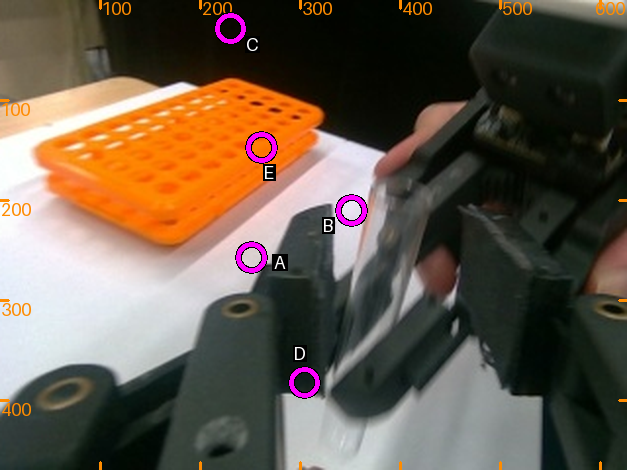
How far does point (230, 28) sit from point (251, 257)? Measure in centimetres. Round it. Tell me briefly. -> About 109 cm, straight-line.
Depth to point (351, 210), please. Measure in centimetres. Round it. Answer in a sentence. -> Its depth is about 40 cm.
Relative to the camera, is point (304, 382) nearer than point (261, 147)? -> Yes
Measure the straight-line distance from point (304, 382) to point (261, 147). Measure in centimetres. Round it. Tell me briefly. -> About 31 cm, straight-line.
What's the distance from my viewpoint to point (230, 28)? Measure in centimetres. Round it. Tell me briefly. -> Somewhere near 122 cm.
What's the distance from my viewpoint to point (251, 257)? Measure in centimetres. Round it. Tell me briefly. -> Looks like 33 cm.
